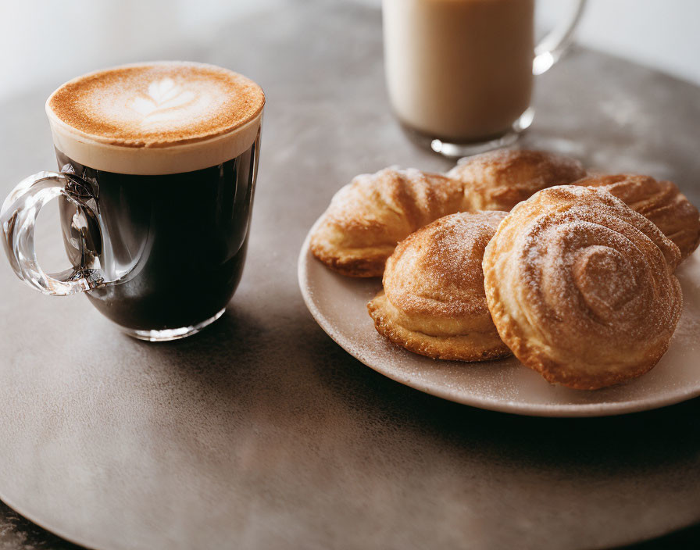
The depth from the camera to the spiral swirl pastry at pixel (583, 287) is 16.4 in.
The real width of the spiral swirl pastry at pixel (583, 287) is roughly 3.1 in.
